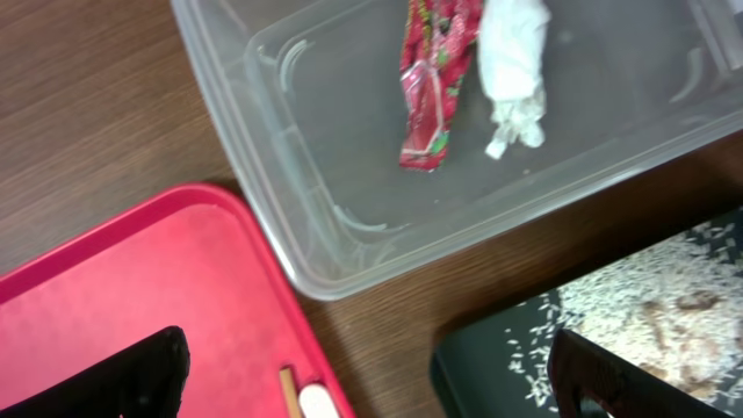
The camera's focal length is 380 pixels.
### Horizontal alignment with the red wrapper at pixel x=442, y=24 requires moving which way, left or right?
right

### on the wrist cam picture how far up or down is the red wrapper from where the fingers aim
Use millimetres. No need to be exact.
78 millimeters up

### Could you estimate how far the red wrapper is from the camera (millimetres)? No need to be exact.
249 millimeters

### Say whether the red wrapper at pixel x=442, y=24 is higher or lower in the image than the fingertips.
higher

